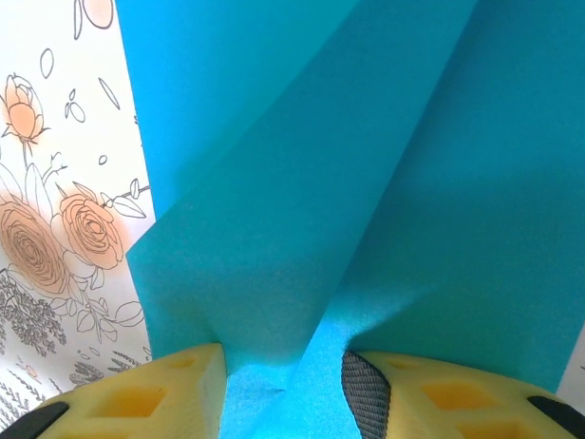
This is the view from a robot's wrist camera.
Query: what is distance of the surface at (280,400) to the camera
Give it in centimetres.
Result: ~10.3 centimetres
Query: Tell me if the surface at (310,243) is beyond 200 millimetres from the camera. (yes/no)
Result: no
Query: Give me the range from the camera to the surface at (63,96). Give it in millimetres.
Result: ~97 millimetres
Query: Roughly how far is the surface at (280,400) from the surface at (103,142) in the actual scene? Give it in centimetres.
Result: ~8.5 centimetres
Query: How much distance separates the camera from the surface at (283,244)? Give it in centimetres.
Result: ~7.9 centimetres
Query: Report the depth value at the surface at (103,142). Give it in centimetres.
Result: ~9.7 centimetres
